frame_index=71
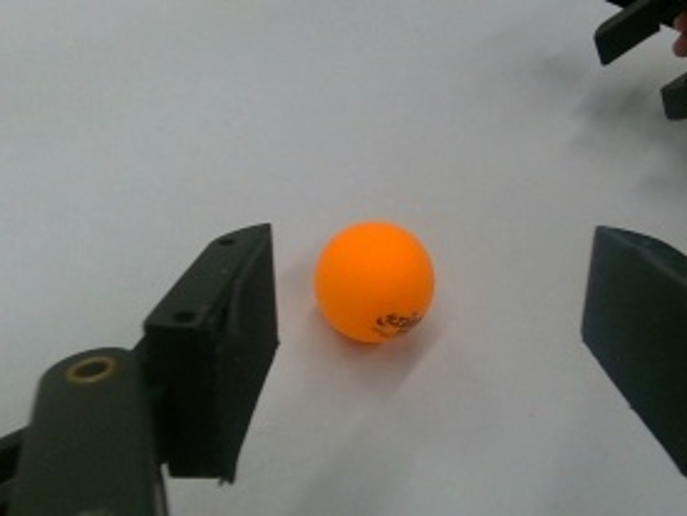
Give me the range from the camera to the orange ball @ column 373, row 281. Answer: 6.5 inches, roughly.
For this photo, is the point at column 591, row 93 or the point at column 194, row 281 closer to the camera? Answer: The point at column 194, row 281 is closest.
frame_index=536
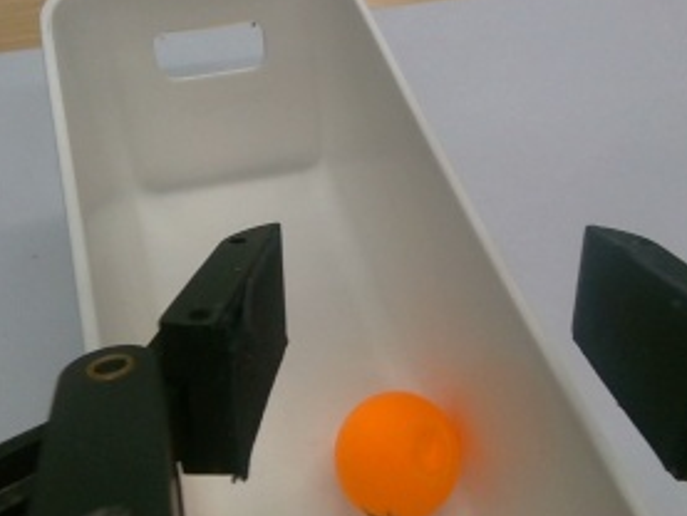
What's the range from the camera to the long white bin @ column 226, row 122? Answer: Its depth is about 9.4 inches.
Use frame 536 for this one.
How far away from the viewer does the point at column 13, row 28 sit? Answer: Approximately 13.3 inches.
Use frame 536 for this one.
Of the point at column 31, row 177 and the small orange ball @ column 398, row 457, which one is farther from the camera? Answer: Looks like the point at column 31, row 177.
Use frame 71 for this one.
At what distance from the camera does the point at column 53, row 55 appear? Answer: Somewhere near 11.0 inches.
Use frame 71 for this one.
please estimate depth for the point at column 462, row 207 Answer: 9.8 inches.
